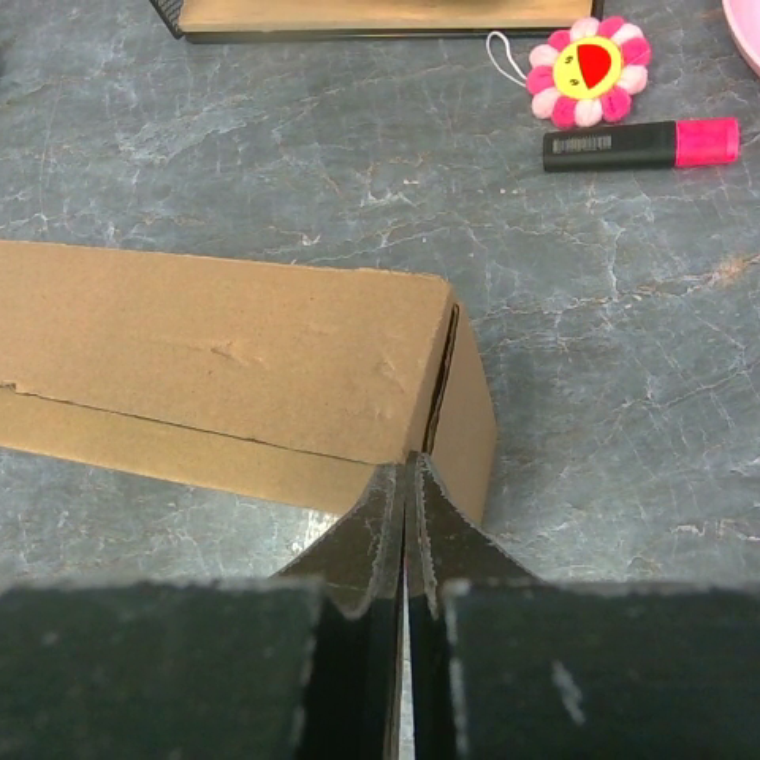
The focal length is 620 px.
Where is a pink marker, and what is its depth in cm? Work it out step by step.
Position in the image: (705, 141)
Endpoints: (544, 150), (740, 140)
Size in pixels = sqrt((740 - 544)^2 + (150 - 140)^2) = 196 px
Actual size ≈ 10.5 cm
Distance from the camera = focal length * actual size / size in pixels = 620 * 10.5 / 196 = 33.2 cm
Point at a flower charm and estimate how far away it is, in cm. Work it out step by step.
Position in the image: (588, 72)
Endpoints: (526, 83), (649, 60)
Size in pixels = sqrt((649 - 526)^2 + (83 - 60)^2) = 125 px
Actual size ≈ 7.1 cm
Distance from the camera = focal length * actual size / size in pixels = 620 * 7.1 / 125 = 35.2 cm
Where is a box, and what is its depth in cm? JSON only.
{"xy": [268, 380], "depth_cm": 16.7}
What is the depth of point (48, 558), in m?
0.37
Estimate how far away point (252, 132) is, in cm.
41.7
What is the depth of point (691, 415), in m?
0.32
